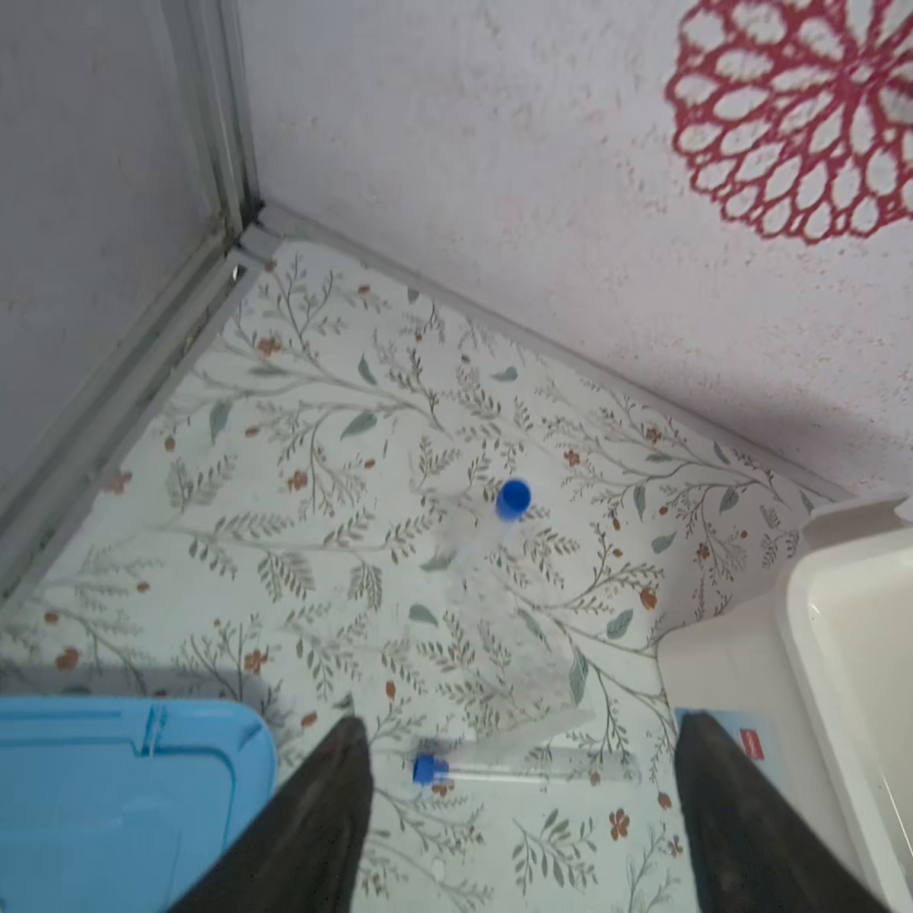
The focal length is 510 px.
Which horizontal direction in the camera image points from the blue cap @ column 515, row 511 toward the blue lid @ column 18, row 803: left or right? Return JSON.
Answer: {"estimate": "left"}
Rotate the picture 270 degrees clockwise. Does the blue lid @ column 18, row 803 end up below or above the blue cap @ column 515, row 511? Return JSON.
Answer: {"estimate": "below"}
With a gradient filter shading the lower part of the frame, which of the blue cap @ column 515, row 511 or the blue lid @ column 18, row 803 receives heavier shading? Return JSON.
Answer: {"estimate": "the blue lid"}
